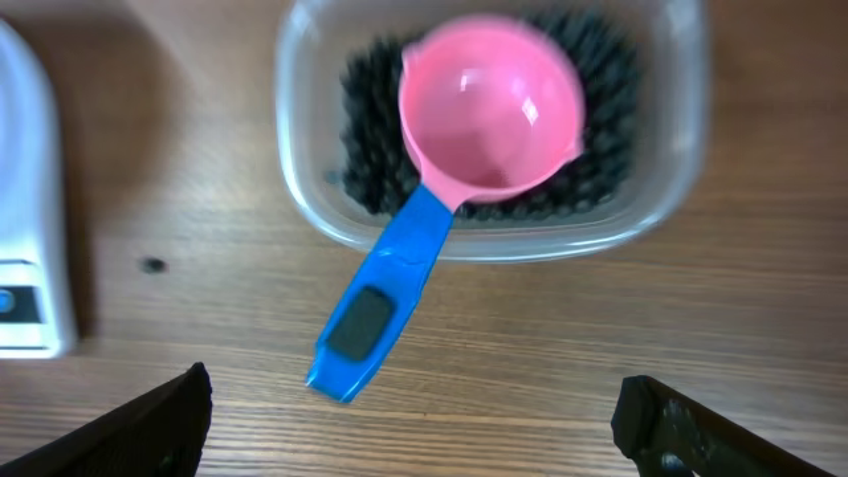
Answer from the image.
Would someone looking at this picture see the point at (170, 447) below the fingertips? yes
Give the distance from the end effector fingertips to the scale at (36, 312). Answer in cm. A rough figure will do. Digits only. 28
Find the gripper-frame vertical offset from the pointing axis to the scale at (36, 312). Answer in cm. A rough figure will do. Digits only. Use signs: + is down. 7
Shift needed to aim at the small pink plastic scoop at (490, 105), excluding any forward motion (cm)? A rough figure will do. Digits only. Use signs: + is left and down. (-3, -4)
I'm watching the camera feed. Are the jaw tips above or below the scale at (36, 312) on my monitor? below
